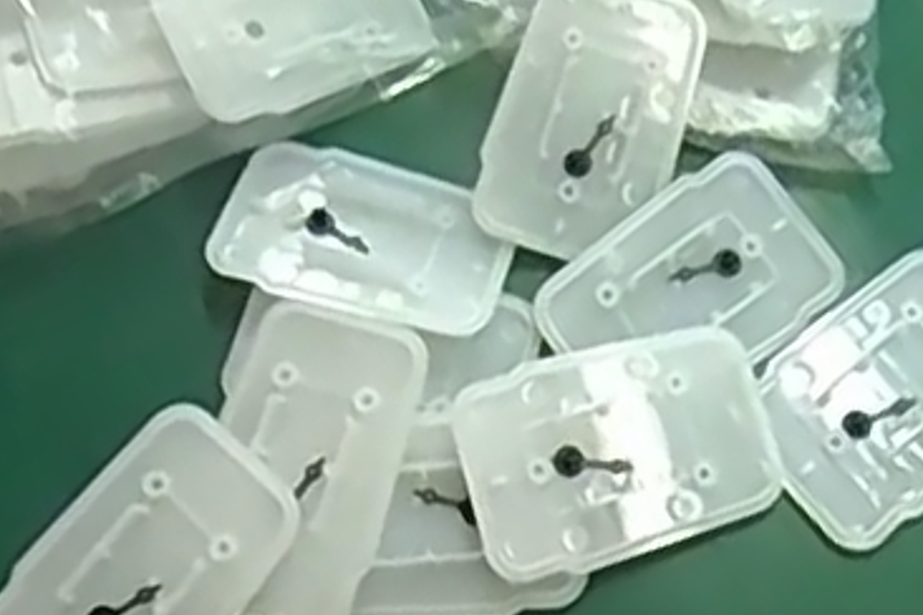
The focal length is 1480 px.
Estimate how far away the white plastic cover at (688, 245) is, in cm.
34.7
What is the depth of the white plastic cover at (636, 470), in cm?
32.9
